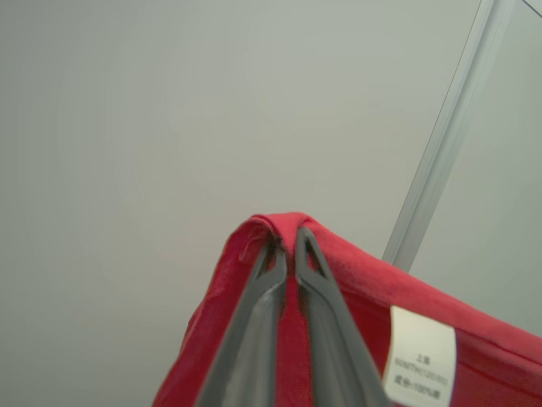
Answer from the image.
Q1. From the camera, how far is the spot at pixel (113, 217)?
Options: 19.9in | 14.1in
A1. 14.1in

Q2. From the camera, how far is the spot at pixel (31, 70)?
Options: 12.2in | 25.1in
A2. 12.2in

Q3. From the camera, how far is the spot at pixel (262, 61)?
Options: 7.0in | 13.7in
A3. 13.7in

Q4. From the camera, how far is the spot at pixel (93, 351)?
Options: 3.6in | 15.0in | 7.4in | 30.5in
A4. 15.0in

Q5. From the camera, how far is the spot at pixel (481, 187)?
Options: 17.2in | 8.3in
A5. 17.2in

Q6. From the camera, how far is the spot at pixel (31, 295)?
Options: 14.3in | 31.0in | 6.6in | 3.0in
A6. 14.3in

